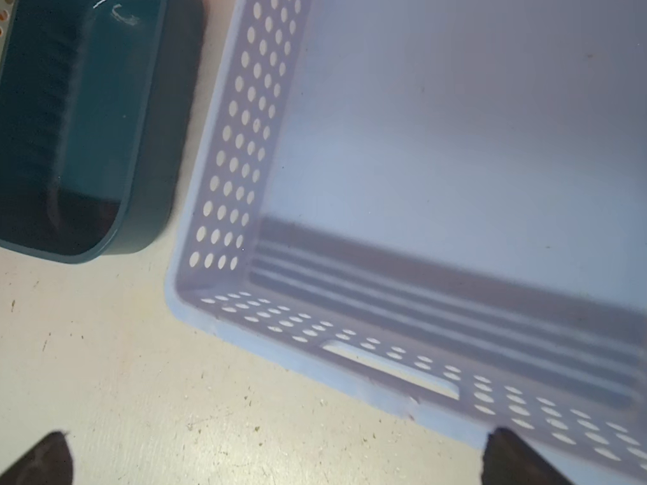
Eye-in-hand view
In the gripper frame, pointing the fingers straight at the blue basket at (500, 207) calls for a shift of 12.9 cm to the right and 2.5 cm down.
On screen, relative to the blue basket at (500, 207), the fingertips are lower.
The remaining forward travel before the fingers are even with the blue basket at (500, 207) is 16.9 cm.
